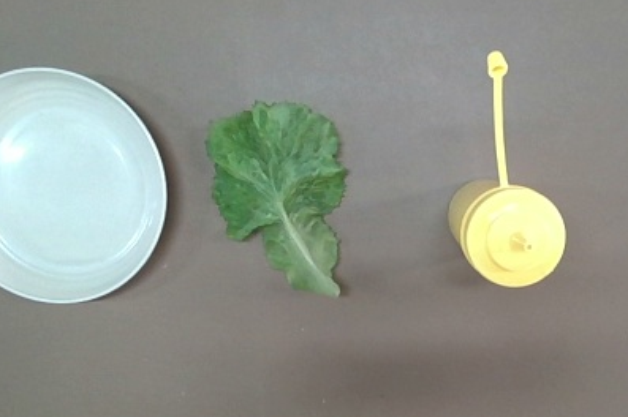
Input: Moving the yellow bottle at [506, 228] away from the photo's centre by pulling: which side is the puller on, left or right?
(A) right (B) left
Output: (A) right
Input: If a robot sorting these two by position mixed up its rule and ordered them right-to-left instead of left-to-right, which comes first, the yellow bottle at [506, 228] or the lettuce leaf?
(A) the lettuce leaf (B) the yellow bottle
Output: (B) the yellow bottle
